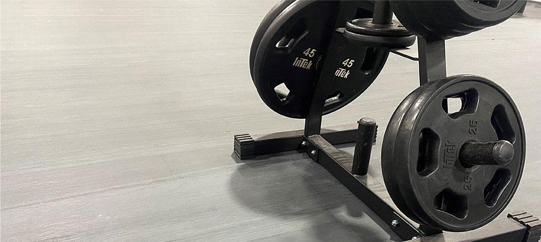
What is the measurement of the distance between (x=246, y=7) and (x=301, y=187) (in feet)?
9.75

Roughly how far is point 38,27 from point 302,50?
211 centimetres

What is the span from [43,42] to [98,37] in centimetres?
29

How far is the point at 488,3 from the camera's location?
2.76 feet

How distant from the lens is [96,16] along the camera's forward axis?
3.12 m

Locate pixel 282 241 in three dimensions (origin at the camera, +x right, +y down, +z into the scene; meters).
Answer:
(0.03, 0.27, 1.03)

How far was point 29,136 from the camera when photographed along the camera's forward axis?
1.41 metres

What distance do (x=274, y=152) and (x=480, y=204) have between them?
2.15 ft

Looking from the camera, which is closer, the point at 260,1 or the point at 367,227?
the point at 367,227

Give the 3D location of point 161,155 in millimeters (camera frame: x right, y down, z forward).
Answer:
(-330, 105, 1372)

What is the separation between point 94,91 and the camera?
1.82 m

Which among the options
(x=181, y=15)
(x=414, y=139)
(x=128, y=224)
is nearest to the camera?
(x=414, y=139)

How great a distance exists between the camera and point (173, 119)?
1.62m

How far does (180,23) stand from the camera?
3053 millimetres

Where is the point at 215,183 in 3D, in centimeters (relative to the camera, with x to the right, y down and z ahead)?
(-15, 17, 125)

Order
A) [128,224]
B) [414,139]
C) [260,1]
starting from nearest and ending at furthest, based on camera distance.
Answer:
[414,139] < [128,224] < [260,1]

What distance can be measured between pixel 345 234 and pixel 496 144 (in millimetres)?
407

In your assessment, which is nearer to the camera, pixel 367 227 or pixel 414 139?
pixel 414 139

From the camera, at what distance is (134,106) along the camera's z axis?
1.70 m

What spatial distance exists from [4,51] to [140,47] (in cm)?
64

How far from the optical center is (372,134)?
3.92ft

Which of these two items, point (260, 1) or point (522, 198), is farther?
point (260, 1)

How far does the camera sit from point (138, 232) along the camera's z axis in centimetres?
103
